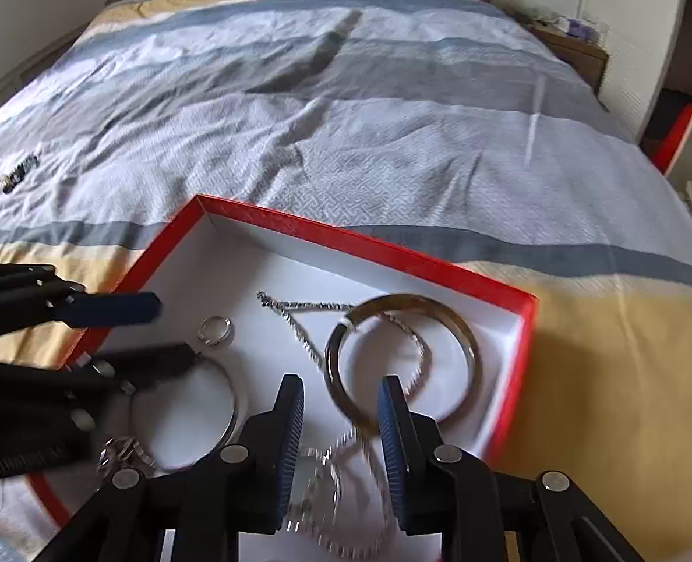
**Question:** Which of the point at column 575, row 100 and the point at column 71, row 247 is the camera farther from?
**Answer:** The point at column 575, row 100.

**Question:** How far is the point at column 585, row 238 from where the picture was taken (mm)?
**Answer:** Approximately 204 mm.

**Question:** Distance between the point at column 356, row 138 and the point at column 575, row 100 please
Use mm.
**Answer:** Approximately 296 mm.

